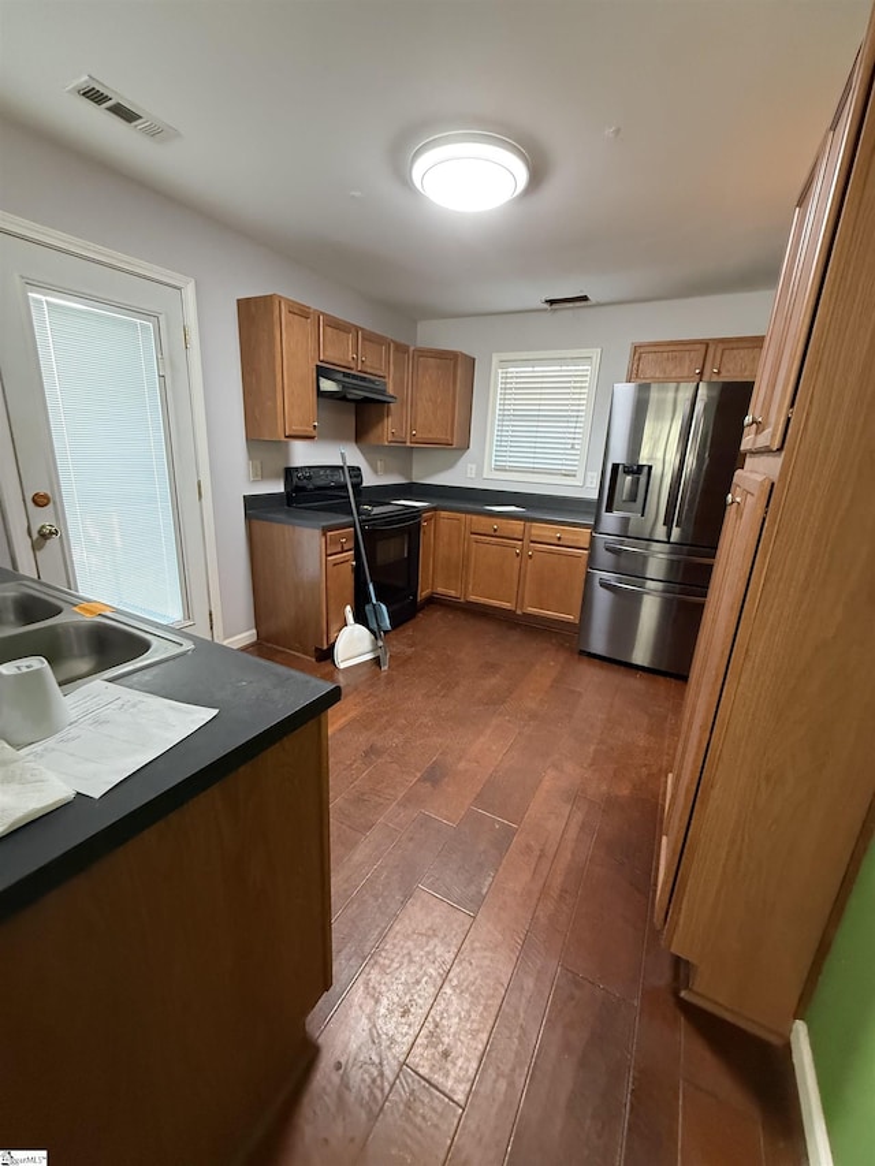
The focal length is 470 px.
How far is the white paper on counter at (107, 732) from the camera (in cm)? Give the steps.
Edges: (21, 753), (217, 712)
True size ≈ 31.6 cm
Size in the image = √((217 − 21)² + (753 − 712)²) = 200 px
Distance from the camera = focal length × true size ÷ size in the image = 470 × 31.6 ÷ 200 = 74.3 cm
